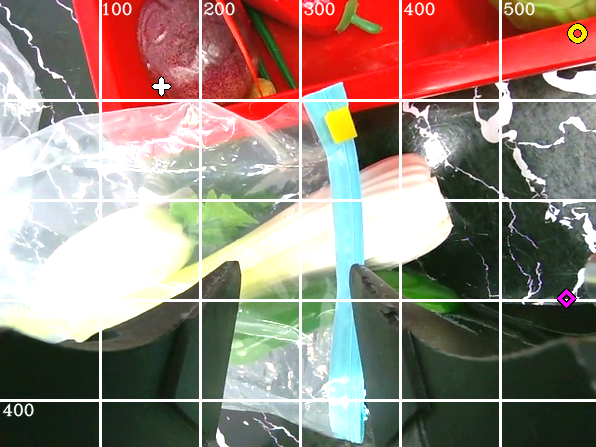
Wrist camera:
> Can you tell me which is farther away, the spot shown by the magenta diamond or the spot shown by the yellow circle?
spot shown by the magenta diamond
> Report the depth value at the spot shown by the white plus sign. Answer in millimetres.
173
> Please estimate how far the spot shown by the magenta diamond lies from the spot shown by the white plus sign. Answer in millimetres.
250
